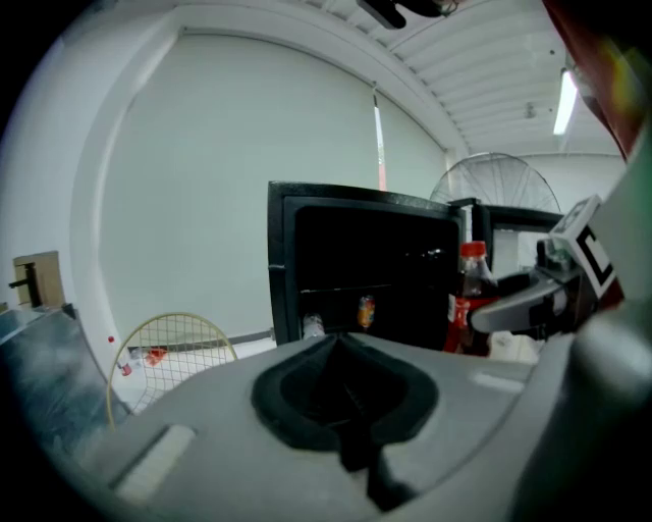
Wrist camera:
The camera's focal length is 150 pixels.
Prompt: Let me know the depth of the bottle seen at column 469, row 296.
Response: 5.3 in

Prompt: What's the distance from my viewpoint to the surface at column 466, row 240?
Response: 10.3 in

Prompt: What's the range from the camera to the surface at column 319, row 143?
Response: 31.8 in

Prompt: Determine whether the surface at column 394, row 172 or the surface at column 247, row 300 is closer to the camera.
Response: the surface at column 247, row 300

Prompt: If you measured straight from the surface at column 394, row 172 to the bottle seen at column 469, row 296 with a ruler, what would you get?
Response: 52.8 in

